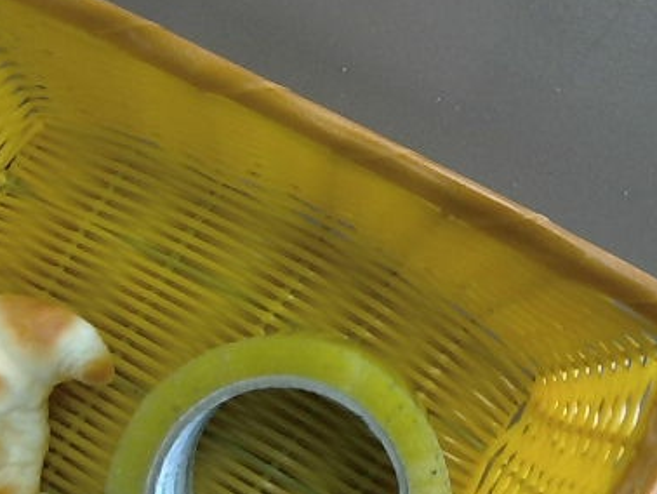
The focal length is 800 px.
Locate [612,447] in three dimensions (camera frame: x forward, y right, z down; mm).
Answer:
(240, 87, 62)

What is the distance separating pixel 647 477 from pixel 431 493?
6.3 centimetres

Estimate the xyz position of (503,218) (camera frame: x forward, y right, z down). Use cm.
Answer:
(23.7, 5.2, -0.9)

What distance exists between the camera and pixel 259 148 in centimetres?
27.1

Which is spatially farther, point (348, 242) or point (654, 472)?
point (348, 242)

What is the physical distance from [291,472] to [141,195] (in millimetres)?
118

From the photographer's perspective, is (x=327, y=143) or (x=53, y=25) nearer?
(x=327, y=143)

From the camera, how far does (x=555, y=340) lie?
268 millimetres

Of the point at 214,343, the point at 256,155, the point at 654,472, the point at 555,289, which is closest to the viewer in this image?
the point at 654,472

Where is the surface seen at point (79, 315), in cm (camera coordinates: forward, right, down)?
(30.8, -9.3, 2.6)

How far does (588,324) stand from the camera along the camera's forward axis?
25.2cm

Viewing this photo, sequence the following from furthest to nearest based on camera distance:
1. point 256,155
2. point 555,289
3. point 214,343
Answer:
point 214,343, point 256,155, point 555,289

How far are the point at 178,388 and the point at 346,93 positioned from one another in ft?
0.438

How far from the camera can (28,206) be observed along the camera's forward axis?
0.316 meters

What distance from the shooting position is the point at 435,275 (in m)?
0.284

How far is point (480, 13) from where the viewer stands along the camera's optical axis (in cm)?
31.3

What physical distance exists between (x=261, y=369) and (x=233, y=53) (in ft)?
0.450

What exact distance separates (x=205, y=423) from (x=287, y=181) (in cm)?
9.2

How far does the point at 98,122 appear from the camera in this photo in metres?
0.308

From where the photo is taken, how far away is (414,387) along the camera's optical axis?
292mm

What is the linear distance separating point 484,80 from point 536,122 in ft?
0.085

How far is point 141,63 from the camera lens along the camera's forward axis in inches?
10.27
